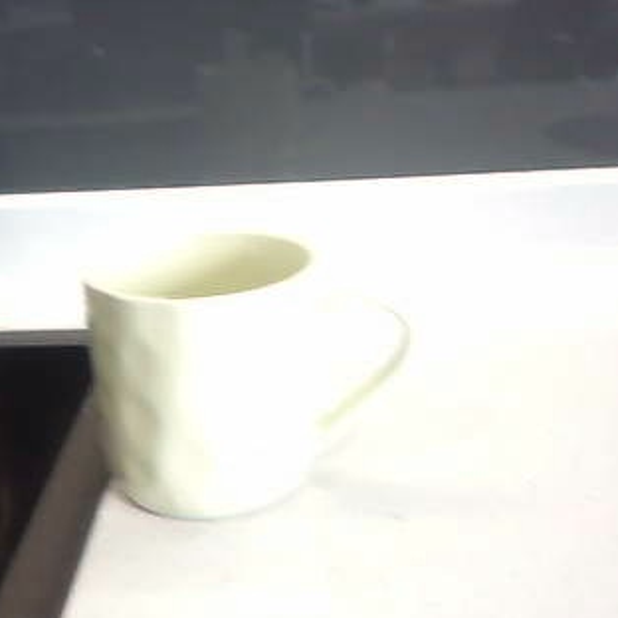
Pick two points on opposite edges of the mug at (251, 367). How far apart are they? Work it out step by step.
Physical span: about 10.9 cm
Edges: (230, 235), (274, 501)
Span in the image = sqrt((274 - 230)^2 + (501 - 235)^2) = 270 px
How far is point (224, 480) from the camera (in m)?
0.328
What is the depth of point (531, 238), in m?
0.594
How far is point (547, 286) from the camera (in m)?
0.549
